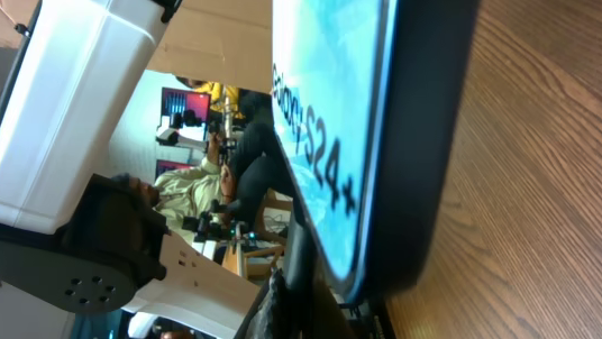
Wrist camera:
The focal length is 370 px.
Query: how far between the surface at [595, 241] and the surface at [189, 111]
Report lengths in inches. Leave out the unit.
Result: 130
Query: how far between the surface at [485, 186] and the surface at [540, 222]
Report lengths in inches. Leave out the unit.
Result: 3
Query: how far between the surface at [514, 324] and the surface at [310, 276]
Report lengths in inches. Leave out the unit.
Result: 13
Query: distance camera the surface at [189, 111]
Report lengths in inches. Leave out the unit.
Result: 130
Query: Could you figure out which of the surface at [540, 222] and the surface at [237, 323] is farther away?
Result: surface at [237, 323]
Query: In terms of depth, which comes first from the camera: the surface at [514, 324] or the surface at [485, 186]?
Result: surface at [514, 324]
